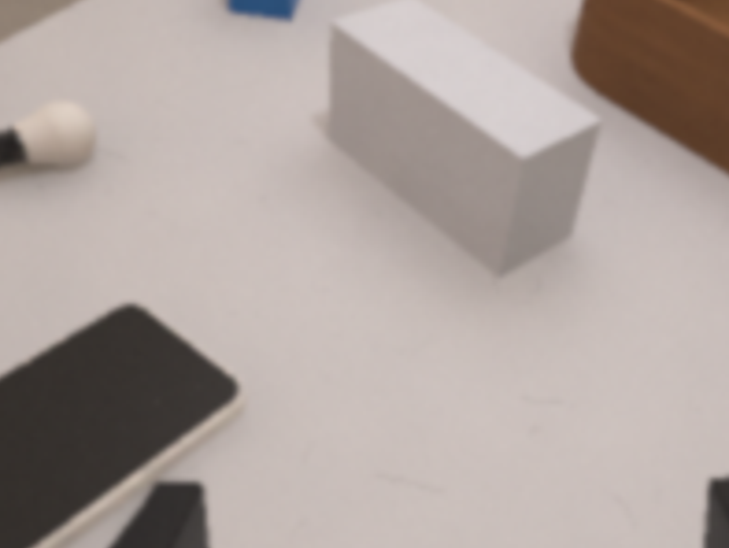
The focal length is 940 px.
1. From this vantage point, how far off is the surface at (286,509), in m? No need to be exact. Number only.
0.32
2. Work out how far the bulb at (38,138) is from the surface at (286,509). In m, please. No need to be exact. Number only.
0.20
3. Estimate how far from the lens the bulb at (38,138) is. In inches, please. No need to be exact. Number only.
17
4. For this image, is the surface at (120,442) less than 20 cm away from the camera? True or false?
false
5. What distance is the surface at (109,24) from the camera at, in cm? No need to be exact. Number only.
53
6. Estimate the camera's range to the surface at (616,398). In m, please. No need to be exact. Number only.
0.35
